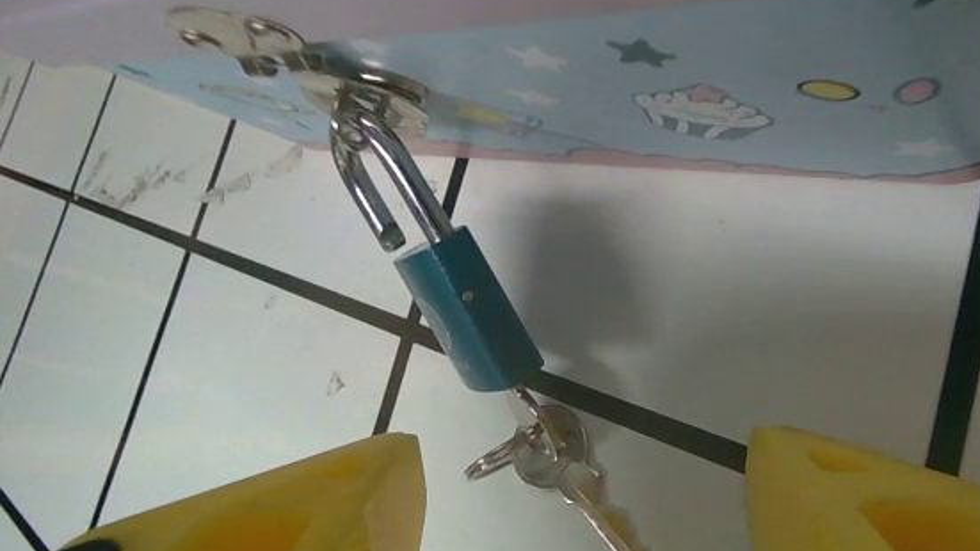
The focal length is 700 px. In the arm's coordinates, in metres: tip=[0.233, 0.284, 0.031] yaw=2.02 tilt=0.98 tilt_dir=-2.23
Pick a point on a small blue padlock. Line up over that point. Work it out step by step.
Small blue padlock: at (466, 306)
Where the gripper would land: (660, 468)
Error right in the image ≈ -0.015 m
Error up in the image ≈ 0.022 m
Image right, in the arm's axes = (cos(yaw), sin(yaw)) = (cos(2.02), sin(2.02)) = (-0.434, 0.901)
Image up, in the arm's axes = (-sin(yaw), cos(yaw)) = (-0.901, -0.434)
Move = error right · image right + error up · image up = -0.015 · (-0.434, 0.901) + 0.022 · (-0.901, -0.434) = (-0.013, -0.023) m
Goal = tip + move = (0.233, 0.284) + (-0.013, -0.023) = (0.220, 0.261) m
Distance to move = √((-0.013)² + (-0.023)²) = 0.026 m
Lined up before moving (within 0.02 m)? 0.026 ≥ 0.02, so no
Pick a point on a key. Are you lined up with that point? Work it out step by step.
Key: at (570, 470)
Where the gripper would land: (660, 468)
Error right in the image ≈ -0.017 m
Error up in the image ≈ -0.001 m
Image right, in the arm's axes = (cos(yaw), sin(yaw)) = (cos(2.02), sin(2.02)) = (-0.434, 0.901)
Image up, in the arm's axes = (-sin(yaw), cos(yaw)) = (-0.901, -0.434)
Move = error right · image right + error up · image up = -0.017 · (-0.434, 0.901) + (-0.001) · (-0.901, -0.434) = (0.008, -0.015) m
Goal = tip + move = (0.233, 0.284) + (0.008, -0.015) = (0.241, 0.269) m
Distance to move = √(0.008² + (-0.015)²) = 0.017 m
Lined up (within 0.02 m)? 0.017 < 0.02, so yes
